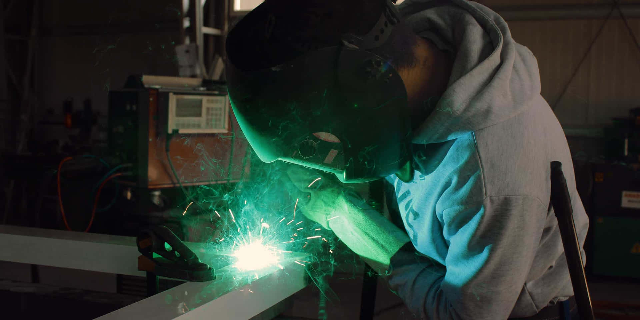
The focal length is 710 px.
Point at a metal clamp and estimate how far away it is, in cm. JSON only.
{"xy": [169, 256], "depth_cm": 150.1}
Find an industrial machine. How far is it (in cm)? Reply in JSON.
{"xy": [174, 148], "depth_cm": 288.1}
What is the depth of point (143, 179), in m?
2.767
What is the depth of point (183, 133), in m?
2.860
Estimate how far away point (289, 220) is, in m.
1.955
